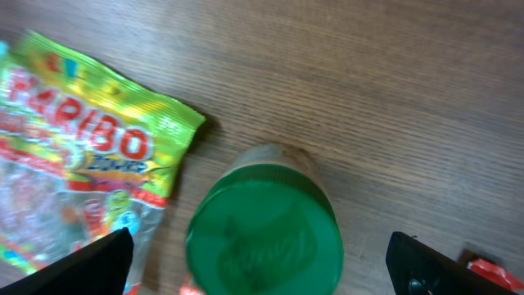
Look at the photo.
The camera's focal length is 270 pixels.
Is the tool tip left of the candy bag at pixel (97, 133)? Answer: No.
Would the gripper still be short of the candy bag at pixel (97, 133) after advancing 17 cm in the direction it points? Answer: No.
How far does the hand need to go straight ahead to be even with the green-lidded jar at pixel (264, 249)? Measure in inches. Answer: 0.3
